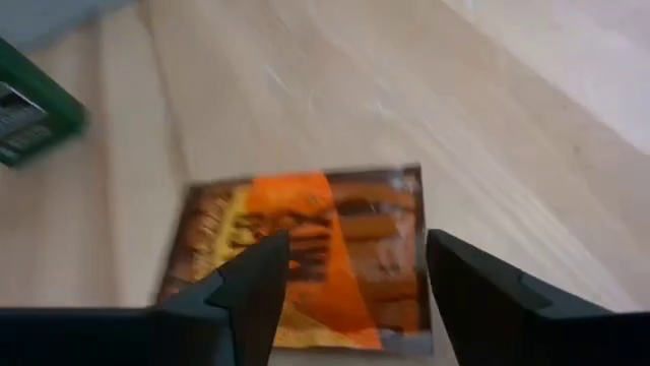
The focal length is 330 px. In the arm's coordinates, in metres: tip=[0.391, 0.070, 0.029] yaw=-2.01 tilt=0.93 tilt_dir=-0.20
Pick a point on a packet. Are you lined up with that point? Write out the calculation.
Packet: at (304, 253)
Spot straight below the gripper: (367, 253)
Gap right in the picture ≈ -0.025 m
Gap up in the picture ≈ 0.003 m
Picture right, in the arm's axes = (cos(yaw), sin(yaw)) = (cos(-2.01), sin(-2.01)) = (-0.425, -0.905)
Picture up, in the arm's axes = (-sin(yaw), cos(yaw)) = (0.905, -0.425)
Move = gap right · picture right + gap up · picture up = -0.025 · (-0.425, -0.905) + 0.003 · (0.905, -0.425) = (0.013, 0.021) m
Target = tip + move = (0.391, 0.070) + (0.013, 0.021) = (0.404, 0.091) m
Length of the move = √(0.013² + 0.021²) = 0.025 m
Lined up (within 0.02 m)? 0.025 ≥ 0.02, so no
